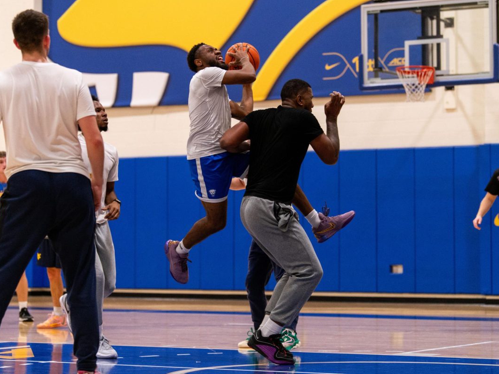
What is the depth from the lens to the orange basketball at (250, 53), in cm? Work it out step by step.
Edge pixels: (224, 56), (259, 56)
Actual size across the view ≈ 27.3 cm
Size in the image = 259 − 224 = 35 px
Focal length ≈ 1520 px
Depth = focal length × actual size / size in the image = 1520 × 27.3 / 35 = 1185.6 cm
